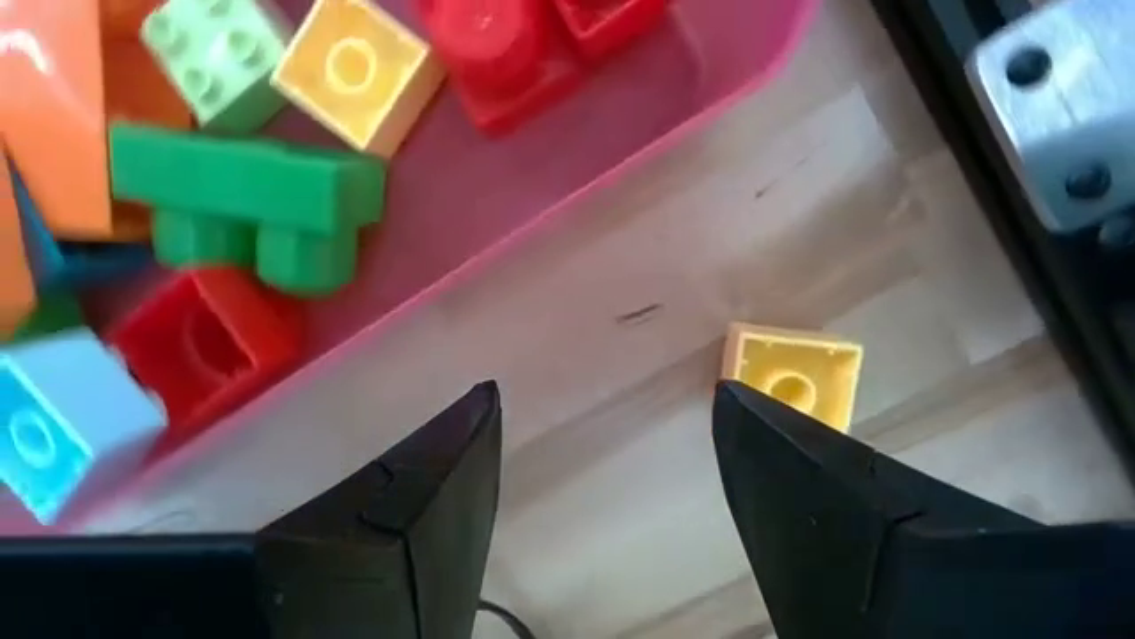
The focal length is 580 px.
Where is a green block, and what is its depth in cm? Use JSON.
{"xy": [245, 180], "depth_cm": 14.8}
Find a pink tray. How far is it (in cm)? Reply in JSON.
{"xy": [479, 189], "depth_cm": 17.4}
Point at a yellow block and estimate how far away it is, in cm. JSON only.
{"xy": [360, 73], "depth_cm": 15.0}
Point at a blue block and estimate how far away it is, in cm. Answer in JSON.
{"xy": [80, 416], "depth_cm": 13.4}
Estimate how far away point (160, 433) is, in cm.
15.0
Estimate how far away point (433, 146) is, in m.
0.174
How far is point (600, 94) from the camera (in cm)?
16.6
